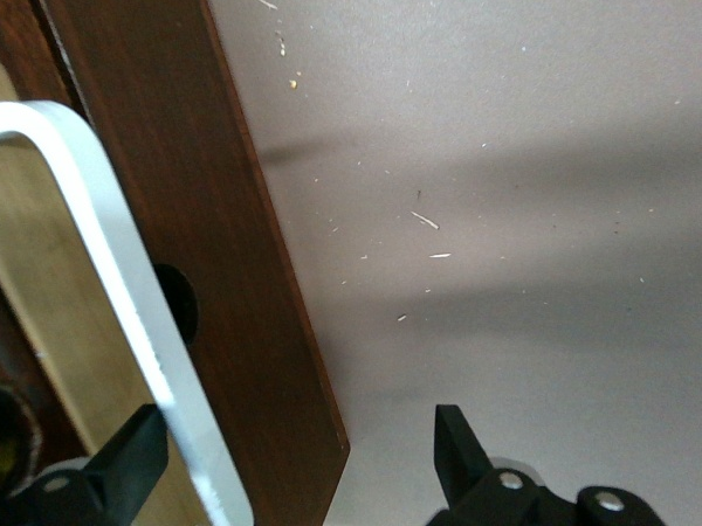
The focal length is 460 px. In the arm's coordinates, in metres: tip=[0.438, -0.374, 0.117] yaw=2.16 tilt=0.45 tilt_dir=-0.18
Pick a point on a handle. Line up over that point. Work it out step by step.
Handle: at (107, 282)
Where the gripper would land: (380, 273)
Error right in the image ~ -0.044 m
Error up in the image ~ 0.066 m
Image right, in the arm's axes = (cos(yaw), sin(yaw)) = (cos(2.16), sin(2.16)) = (-0.556, 0.831)
Image up, in the arm's axes = (-sin(yaw), cos(yaw)) = (-0.831, -0.556)
Move = error right * image right + error up * image up = -0.044 * (-0.556, 0.831) + 0.066 * (-0.831, -0.556) = (-0.030, -0.073) m
Goal = tip + move = (0.438, -0.374) + (-0.030, -0.073) = (0.408, -0.447) m
Length of the move = sqrt((-0.030)**2 + (-0.073)**2) = 0.079 m
Lined up before moving (within 0.02 m)? 0.079 >= 0.02, so no
